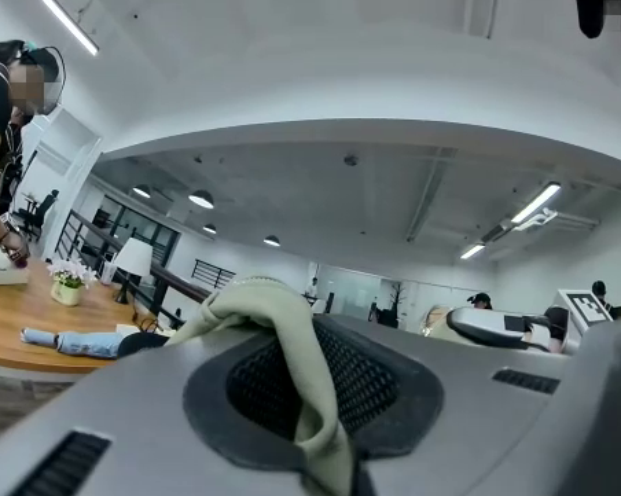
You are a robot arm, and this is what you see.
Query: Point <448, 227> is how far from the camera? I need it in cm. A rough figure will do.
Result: 438 cm
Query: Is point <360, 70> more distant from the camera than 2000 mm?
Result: Nope
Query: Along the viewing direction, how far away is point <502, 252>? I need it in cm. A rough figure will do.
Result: 445 cm
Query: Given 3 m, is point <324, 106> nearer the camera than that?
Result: Yep
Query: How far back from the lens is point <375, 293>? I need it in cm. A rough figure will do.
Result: 530 cm
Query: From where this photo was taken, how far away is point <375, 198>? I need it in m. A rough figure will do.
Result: 3.80 m
